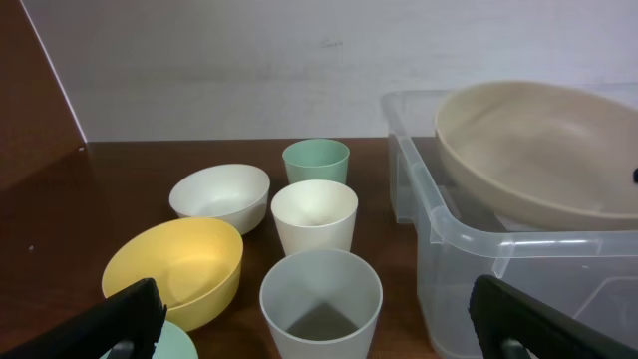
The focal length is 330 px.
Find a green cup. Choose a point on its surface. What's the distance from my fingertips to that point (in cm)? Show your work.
Where the fingertips would meet: pixel (317, 294), depth ~ 9.5 cm
Green cup: pixel (315, 158), depth ~ 41.0 cm
Ahead = object depth - fingertip depth = 41.0 - 9.5 = 31.5 cm
Right of the fingertips ~ -0.6 cm
Down from the fingertips ~ -6.2 cm
Total distance = sqrt(ahead**2 + right**2 + down**2) = sqrt(31.5**2 + (-0.6)**2 + (-6.2)**2) = 32.1 cm
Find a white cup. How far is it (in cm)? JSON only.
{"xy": [313, 205], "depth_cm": 33.1}
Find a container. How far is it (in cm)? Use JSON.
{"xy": [572, 268], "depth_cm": 18.1}
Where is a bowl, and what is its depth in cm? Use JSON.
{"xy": [184, 253], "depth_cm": 34.2}
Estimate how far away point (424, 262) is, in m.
0.271
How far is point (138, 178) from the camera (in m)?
0.533
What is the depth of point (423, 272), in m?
0.277
